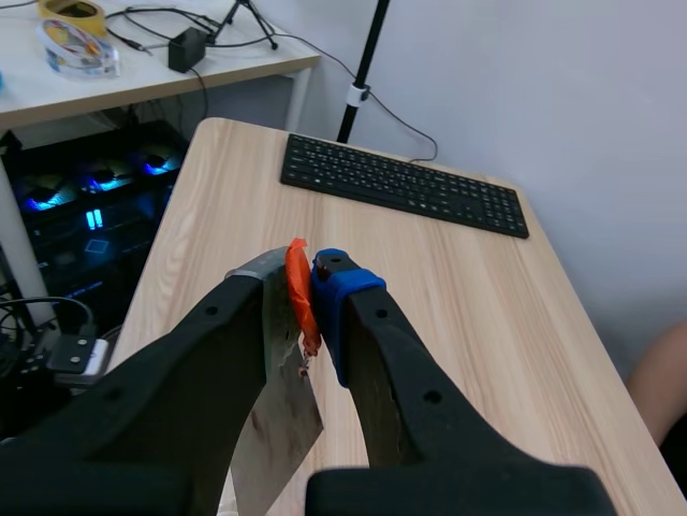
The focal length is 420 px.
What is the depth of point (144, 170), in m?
0.923
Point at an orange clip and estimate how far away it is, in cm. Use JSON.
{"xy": [303, 291], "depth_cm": 11.3}
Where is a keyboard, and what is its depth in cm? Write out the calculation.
Pixel: (408, 186)
Edge pixels: (283, 157), (522, 212)
Size in pixels = √((522 − 283)² + (212 − 157)²) = 245 px
Real size ≈ 40.7 cm
Distance = focal length × real size ÷ size in pixels = 420 × 40.7 ÷ 245 = 69.8 cm
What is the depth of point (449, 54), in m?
0.777
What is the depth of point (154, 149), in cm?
97.6
